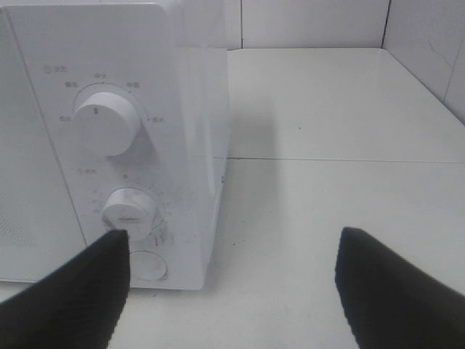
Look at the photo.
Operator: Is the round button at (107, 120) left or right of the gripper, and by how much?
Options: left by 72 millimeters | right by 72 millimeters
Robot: left by 72 millimeters
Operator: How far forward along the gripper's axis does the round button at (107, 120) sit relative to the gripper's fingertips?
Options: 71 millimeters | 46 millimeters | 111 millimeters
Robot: 111 millimeters
